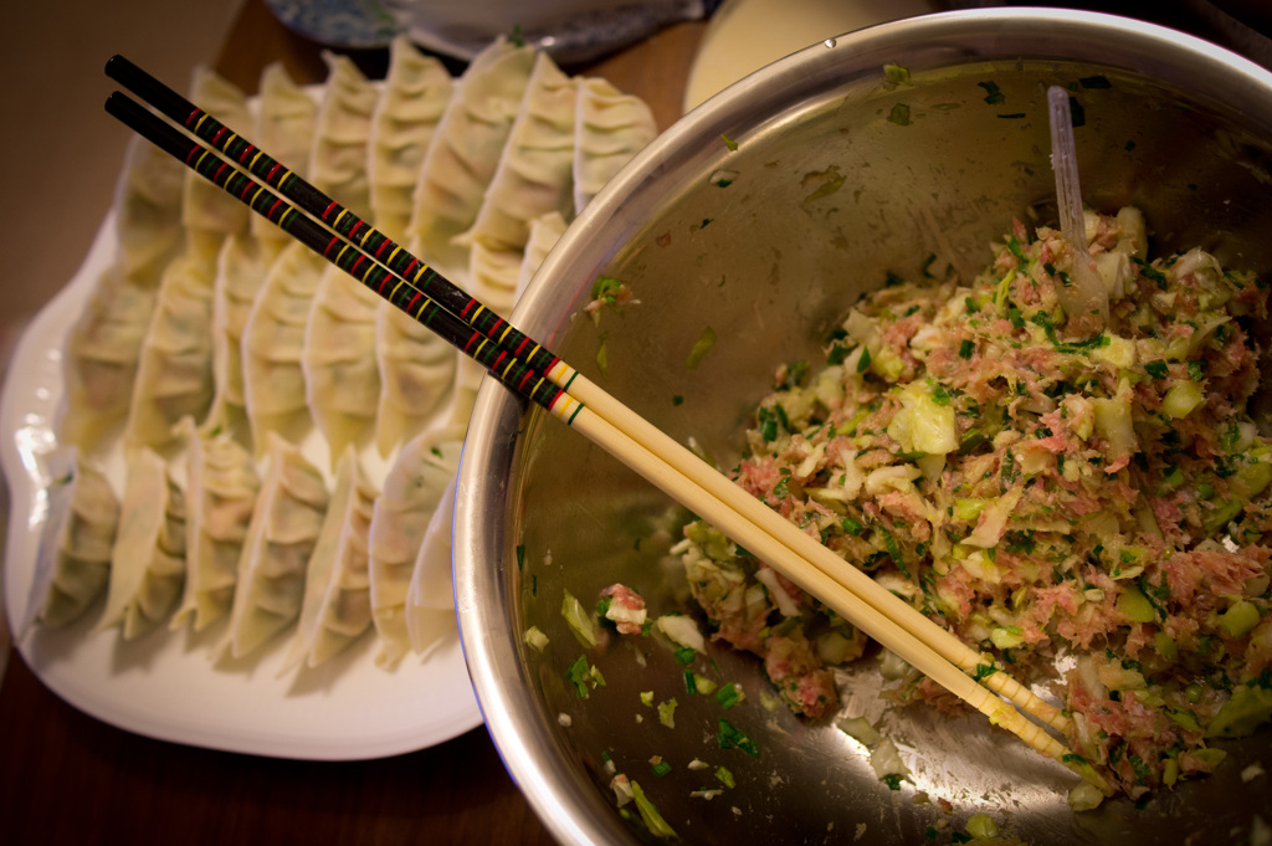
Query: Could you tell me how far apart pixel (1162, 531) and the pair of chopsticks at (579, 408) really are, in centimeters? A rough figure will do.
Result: 12 cm
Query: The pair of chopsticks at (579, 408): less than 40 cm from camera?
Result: Yes
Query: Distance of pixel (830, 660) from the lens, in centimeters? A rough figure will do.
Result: 21 cm
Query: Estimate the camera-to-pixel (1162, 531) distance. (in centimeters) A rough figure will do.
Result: 19 cm
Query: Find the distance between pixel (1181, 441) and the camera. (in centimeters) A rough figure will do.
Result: 19 cm
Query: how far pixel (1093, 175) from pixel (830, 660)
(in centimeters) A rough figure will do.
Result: 12 cm
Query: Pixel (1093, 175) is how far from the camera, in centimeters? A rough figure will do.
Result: 20 cm
